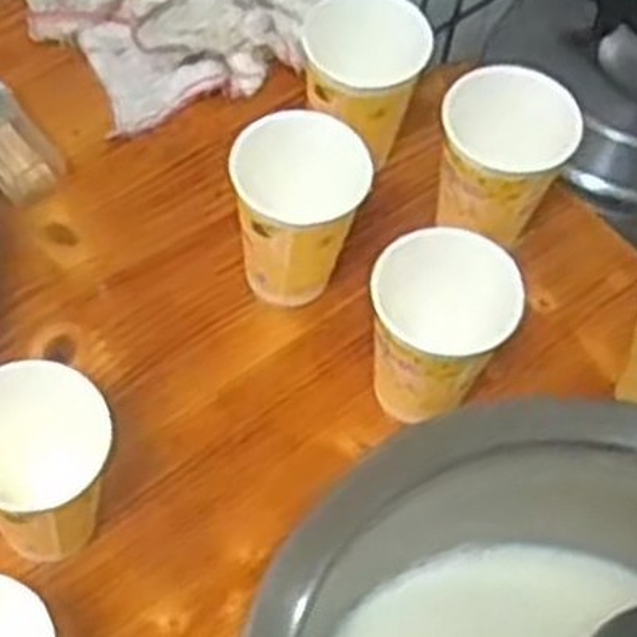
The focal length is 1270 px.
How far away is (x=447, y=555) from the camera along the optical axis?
630 millimetres

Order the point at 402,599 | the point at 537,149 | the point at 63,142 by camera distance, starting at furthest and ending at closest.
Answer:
1. the point at 63,142
2. the point at 537,149
3. the point at 402,599

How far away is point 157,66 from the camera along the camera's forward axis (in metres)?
0.856

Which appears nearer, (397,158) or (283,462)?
(283,462)

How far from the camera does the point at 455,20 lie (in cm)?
148.0

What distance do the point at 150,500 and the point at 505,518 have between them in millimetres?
199

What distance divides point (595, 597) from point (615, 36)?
0.744 m

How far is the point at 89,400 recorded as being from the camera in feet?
2.002

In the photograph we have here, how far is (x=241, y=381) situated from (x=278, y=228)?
102 mm

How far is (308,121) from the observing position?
0.695 meters

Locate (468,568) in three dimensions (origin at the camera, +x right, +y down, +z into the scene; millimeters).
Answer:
(73, 122, 629)

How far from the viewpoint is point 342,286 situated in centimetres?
78.9

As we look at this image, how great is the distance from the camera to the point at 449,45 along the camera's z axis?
4.893 feet

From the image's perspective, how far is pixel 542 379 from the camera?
76.8 cm

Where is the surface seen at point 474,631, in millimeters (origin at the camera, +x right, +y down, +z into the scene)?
(75, 151, 621)

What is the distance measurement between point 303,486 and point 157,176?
22.9cm

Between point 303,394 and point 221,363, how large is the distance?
0.052m

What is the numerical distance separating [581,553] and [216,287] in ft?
0.904

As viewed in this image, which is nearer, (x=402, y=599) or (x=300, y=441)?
(x=402, y=599)

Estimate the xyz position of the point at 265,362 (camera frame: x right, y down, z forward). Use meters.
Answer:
(-0.032, 0.026, 0.756)

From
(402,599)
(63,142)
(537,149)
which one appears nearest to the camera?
(402,599)

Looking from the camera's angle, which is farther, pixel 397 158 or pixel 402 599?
pixel 397 158

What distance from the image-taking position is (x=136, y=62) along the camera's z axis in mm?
857
